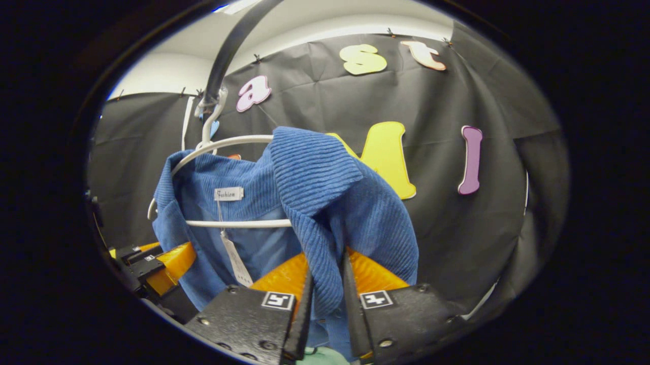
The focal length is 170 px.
1. Which of the surface at (206, 270) or the surface at (454, 199) is the shorter distance from the camera?
surface at (206, 270)
2. Under 0.3 m from the camera, the surface at (427, 135)? Answer yes or no.
No
3. How far off is the surface at (454, 199) from the surface at (401, 127) in m?
0.351
4. Tell me how far into the scene the surface at (276, 242) sits, measured from the camera. Answer in m.
0.155
5. How far does the camera sit from the surface at (388, 125) in m?
0.494
6. Find the depth of the surface at (401, 127). Answer in m.
0.486
